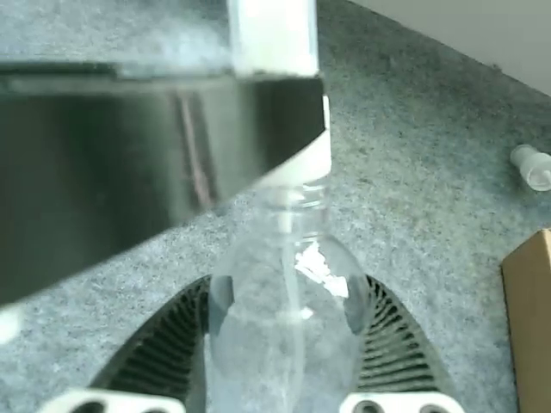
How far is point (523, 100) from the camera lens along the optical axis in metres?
0.35

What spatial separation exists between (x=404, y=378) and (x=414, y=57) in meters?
0.34

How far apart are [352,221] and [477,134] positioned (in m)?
0.15

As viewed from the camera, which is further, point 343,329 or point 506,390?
point 506,390

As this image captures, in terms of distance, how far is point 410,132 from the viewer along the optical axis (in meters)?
0.30

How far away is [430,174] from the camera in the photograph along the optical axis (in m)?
0.28

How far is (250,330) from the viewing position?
91 millimetres

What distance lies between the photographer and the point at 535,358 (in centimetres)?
19.7

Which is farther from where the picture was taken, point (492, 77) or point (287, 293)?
point (492, 77)

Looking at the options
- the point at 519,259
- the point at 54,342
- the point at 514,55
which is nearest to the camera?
the point at 54,342

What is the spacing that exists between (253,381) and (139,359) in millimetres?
27

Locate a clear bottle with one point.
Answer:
(289, 317)

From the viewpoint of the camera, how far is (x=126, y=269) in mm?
202

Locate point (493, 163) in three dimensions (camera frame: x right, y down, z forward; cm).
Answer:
(16.1, -3.3, 30.1)

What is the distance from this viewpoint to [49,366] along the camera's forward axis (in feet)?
0.56

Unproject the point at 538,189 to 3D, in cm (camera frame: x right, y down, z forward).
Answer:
(17.7, -1.2, 27.3)

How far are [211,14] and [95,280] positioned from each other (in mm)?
255

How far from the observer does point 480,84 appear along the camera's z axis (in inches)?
14.01
